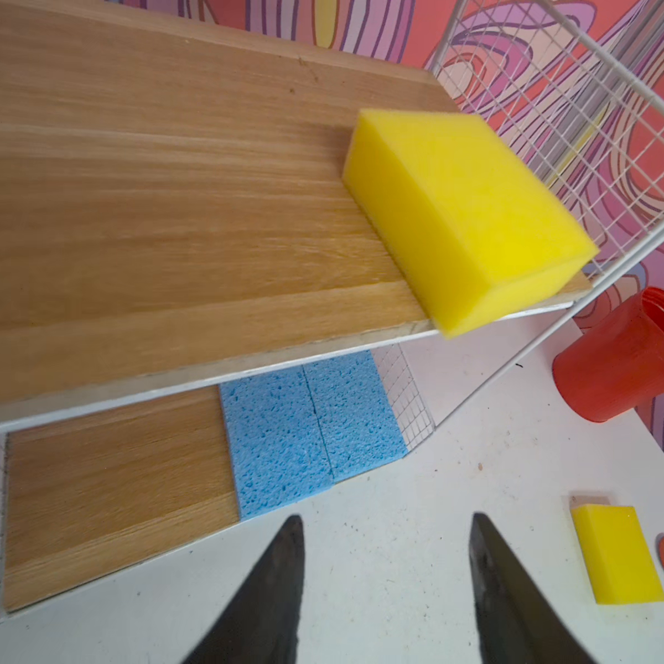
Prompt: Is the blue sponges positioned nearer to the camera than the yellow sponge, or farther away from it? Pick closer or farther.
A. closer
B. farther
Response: B.

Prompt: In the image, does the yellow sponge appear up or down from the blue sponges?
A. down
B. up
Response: B.

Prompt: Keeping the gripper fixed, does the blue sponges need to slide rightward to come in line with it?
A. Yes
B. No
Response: A.

